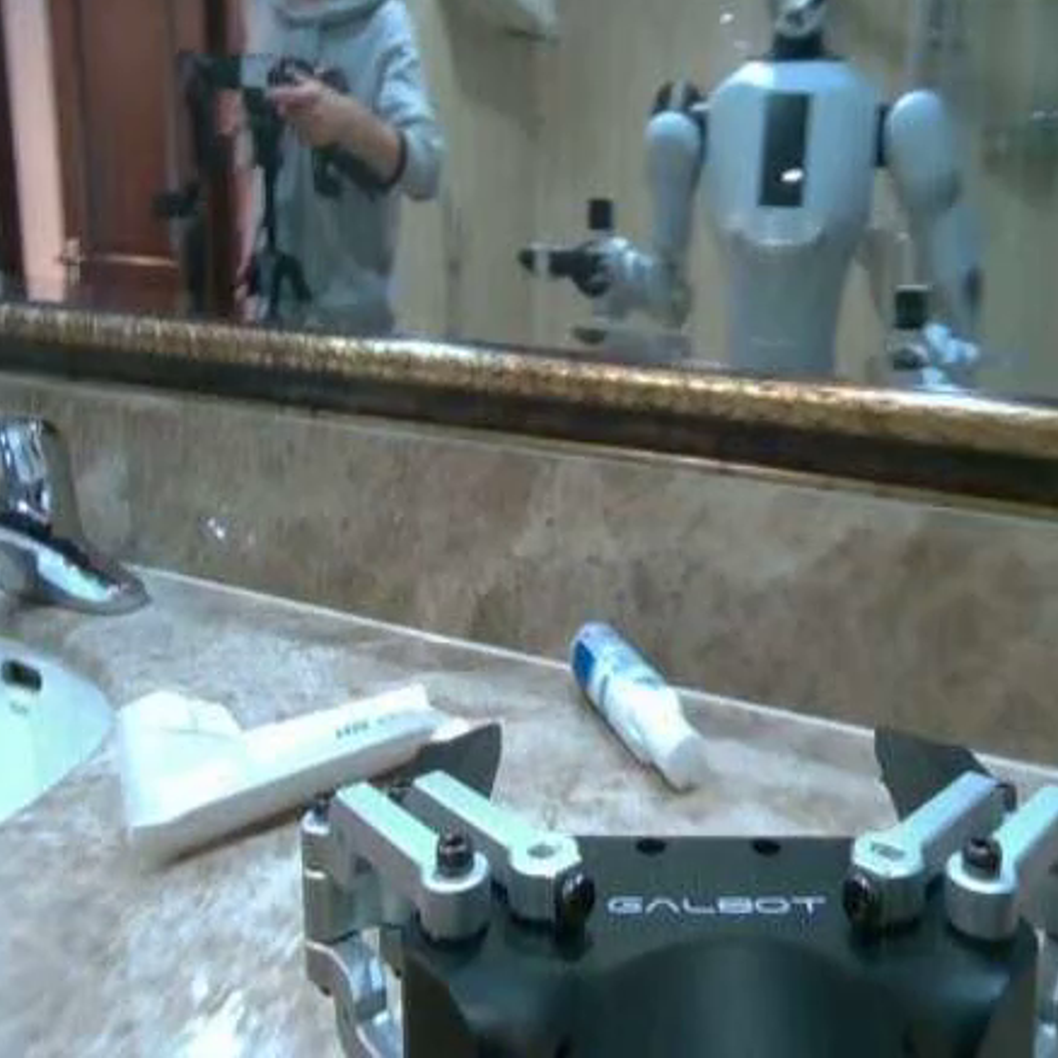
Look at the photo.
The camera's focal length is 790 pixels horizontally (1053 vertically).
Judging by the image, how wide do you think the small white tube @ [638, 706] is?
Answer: Around 42 millimeters
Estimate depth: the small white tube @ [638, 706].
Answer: Around 487 millimeters
